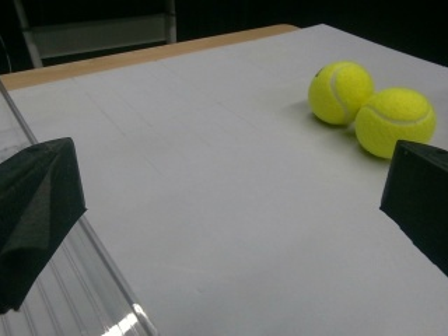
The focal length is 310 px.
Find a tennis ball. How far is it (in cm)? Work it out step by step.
Position in the image: (340, 87)
Opposite edges: (319, 118), (357, 65)
Apparent size = √((357 − 319)² + (118 − 65)²) = 65 px
Physical size ≈ 6.4 cm
Depth = focal length × physical size / apparent size = 310 × 6.4 / 65 = 30.5 cm
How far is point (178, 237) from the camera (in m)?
0.21
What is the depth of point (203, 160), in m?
0.28
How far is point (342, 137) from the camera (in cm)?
32.2
